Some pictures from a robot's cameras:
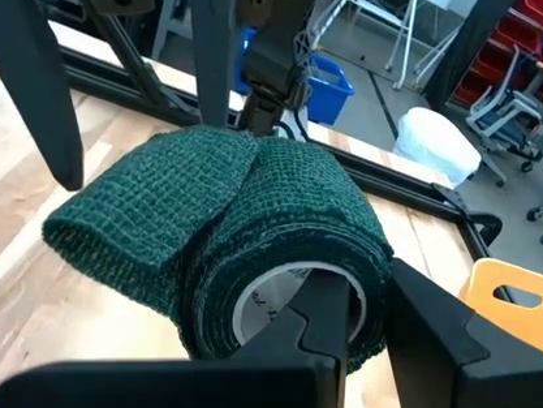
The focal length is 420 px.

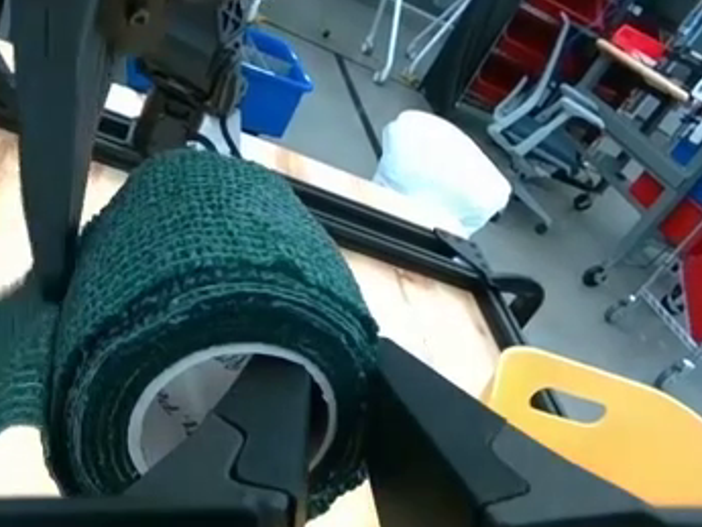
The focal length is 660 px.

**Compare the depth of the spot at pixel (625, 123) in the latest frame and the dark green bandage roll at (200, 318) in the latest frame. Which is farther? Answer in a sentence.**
The spot at pixel (625, 123) in the latest frame is further.

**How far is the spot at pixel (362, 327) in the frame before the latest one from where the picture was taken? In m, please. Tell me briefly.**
Roughly 0.091m.

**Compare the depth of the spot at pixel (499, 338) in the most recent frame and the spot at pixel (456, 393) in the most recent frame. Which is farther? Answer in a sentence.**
The spot at pixel (499, 338) in the most recent frame is further away.

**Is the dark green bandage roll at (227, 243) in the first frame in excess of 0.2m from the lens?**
No.

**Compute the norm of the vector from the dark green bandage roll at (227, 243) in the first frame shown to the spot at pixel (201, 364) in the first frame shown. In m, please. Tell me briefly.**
Somewhere around 0.054m.

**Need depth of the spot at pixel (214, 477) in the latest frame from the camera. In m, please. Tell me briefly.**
0.060m, roughly.

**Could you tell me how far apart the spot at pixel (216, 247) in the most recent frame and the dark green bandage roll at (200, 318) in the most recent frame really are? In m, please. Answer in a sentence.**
I get 0.011m.

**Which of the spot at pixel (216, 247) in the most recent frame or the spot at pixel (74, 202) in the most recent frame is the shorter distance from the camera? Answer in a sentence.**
That would be the spot at pixel (216, 247) in the most recent frame.

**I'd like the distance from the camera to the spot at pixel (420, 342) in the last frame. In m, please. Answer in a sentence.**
The spot at pixel (420, 342) in the last frame sits about 0.595m away.

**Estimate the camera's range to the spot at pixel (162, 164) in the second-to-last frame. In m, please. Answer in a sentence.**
That's 0.101m.

